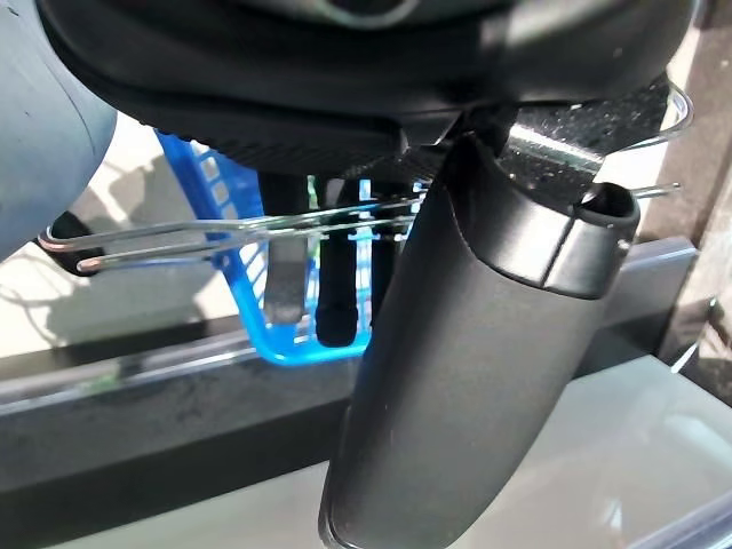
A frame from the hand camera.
the surface at [636, 174] range from camera (mm)	831
range to the surface at [153, 152] (mm)	530
depth at the surface at [253, 358] (mm)	581
depth to the surface at [214, 280] (mm)	634
